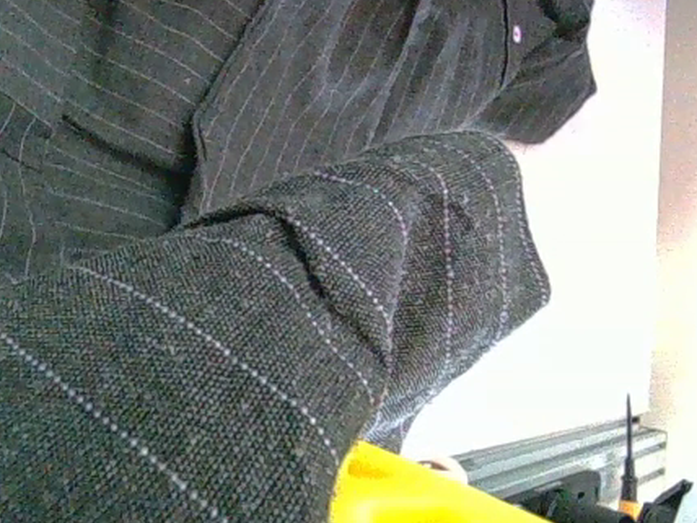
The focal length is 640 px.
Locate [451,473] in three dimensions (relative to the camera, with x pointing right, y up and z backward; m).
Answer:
(0.067, -0.138, -0.428)

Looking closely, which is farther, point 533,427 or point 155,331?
point 533,427

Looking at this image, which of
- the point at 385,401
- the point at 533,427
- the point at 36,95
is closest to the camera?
the point at 385,401

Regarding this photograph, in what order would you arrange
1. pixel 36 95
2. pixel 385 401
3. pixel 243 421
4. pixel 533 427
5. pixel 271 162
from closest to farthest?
pixel 243 421 → pixel 385 401 → pixel 36 95 → pixel 271 162 → pixel 533 427

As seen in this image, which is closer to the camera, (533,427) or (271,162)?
(271,162)

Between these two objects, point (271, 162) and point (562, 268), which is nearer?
point (271, 162)

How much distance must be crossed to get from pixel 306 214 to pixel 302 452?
0.096 feet

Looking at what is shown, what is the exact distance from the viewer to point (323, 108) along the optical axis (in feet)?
1.026

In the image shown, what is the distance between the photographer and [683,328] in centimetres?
77.8

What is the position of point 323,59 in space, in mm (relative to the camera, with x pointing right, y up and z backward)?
(-13, 100, -312)

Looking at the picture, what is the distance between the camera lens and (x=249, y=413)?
0.063 meters

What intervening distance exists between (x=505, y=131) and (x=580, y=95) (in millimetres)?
123

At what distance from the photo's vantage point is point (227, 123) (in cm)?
26.5

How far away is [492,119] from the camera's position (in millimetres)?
448

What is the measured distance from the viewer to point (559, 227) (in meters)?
0.546

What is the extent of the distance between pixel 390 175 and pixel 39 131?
6.89 inches

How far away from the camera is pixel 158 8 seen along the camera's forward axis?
22.7 cm

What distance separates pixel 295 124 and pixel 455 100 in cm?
15.0

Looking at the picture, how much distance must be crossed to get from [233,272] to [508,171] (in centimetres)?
5.3

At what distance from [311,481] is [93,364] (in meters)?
0.025

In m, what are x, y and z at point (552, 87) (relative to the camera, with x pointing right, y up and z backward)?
(0.160, 0.137, -0.508)

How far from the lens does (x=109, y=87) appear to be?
0.231m

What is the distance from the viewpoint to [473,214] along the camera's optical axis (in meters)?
0.095
